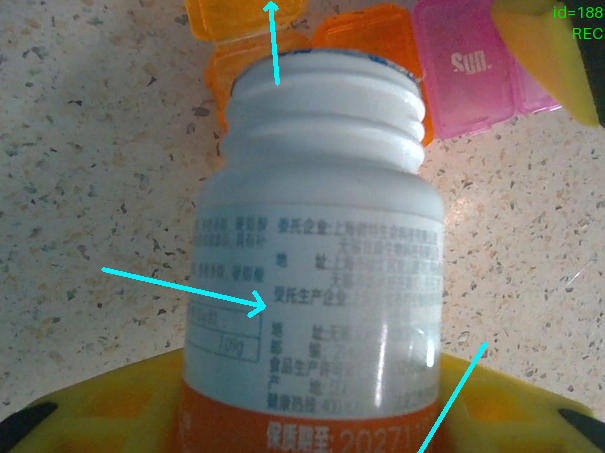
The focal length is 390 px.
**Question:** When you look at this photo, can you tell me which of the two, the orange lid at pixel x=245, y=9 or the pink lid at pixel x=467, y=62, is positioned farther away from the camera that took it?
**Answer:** the pink lid

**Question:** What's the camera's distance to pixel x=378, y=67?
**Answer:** 0.061 m

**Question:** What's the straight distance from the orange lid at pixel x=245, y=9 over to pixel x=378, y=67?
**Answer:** 0.045 m

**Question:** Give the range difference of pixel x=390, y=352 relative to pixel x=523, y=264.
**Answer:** -0.097 m

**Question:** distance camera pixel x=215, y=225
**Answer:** 0.061 m

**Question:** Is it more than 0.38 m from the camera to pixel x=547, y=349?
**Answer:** no

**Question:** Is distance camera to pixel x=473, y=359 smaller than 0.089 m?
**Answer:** no

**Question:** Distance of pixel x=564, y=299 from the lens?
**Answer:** 0.161 m

